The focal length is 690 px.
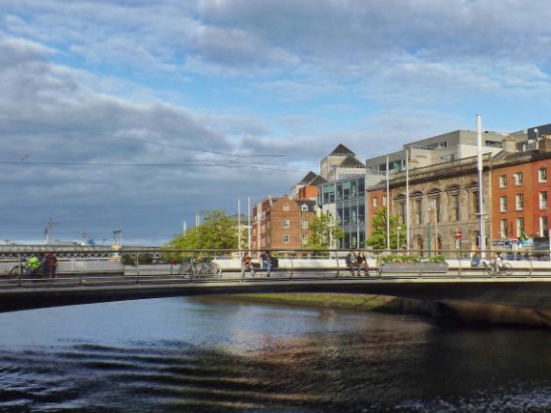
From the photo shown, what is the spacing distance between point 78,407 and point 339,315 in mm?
46275

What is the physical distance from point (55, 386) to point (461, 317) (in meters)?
39.7

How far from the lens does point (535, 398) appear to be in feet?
96.1

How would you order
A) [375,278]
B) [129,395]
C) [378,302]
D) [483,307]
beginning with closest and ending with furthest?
[129,395]
[375,278]
[483,307]
[378,302]

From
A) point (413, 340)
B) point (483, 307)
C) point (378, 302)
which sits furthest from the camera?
point (378, 302)

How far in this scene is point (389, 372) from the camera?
3674 cm

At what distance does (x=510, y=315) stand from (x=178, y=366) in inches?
1251

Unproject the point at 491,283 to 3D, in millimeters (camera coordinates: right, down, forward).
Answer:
(13381, 4769, 42027)

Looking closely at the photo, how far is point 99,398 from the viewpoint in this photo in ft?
102

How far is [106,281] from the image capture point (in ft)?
117

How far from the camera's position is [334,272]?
4750cm

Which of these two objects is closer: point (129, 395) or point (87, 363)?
point (129, 395)

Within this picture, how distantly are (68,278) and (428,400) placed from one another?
65.3 ft

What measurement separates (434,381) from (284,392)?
7.66 meters

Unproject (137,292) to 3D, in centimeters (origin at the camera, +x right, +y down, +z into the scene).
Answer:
(-680, 430, 3548)

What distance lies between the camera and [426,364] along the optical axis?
39.1 metres

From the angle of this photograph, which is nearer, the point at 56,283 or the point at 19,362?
the point at 56,283

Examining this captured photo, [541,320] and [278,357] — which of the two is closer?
[278,357]

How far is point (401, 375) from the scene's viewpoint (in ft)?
117

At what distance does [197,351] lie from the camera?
1806 inches

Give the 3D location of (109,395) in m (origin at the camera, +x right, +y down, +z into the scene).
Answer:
(-7.27, 8.35, 31.72)

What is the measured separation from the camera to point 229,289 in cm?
3644

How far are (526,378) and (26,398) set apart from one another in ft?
76.3
